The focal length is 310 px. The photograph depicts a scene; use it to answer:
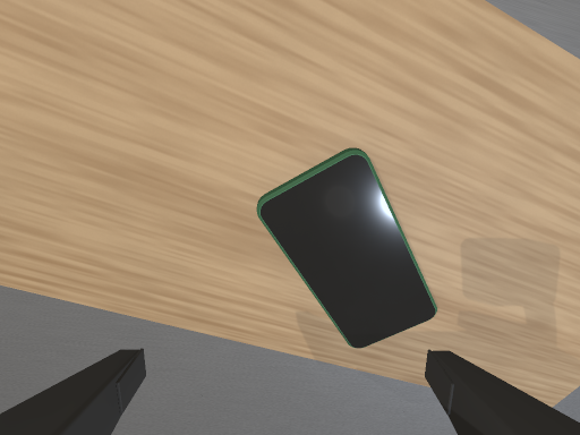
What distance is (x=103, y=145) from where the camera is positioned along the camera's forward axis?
0.520 ft

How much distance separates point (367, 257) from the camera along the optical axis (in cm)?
19.1

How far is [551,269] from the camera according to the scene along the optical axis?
21.5 centimetres

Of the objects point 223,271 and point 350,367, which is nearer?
point 223,271

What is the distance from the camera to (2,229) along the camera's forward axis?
177mm

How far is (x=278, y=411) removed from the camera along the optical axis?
10.82 inches

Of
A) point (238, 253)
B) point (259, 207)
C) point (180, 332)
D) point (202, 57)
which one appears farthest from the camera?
point (180, 332)

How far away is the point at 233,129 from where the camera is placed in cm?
15.9

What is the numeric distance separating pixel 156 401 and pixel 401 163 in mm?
267

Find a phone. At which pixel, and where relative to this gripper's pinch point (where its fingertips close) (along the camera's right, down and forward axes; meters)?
[349, 248], offset (0.037, -0.030, 0.083)

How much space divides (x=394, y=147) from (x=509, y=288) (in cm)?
14.4

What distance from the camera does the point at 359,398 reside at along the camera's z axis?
273mm

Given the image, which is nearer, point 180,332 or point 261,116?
point 261,116

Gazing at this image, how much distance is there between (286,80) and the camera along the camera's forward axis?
0.149 metres

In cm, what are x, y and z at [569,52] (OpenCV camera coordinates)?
(13.7, -8.1, 15.2)

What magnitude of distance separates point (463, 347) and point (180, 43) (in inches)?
11.23

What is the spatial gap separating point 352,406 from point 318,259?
173mm

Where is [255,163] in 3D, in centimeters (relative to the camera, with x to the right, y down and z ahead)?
(-1.9, -2.9, 16.8)
